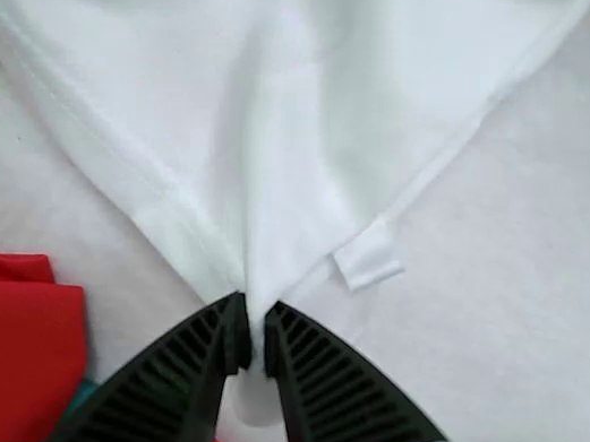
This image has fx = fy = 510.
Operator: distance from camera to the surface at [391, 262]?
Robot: Roughly 16.0 centimeters.
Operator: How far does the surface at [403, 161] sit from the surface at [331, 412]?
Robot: That's roughly 8.2 centimeters.
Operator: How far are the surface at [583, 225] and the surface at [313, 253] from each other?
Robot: roughly 7.9 centimeters
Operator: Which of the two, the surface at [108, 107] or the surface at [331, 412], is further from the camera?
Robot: The farther one is the surface at [108, 107].
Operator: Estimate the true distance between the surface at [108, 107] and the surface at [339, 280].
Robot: The distance is about 8.8 centimeters.
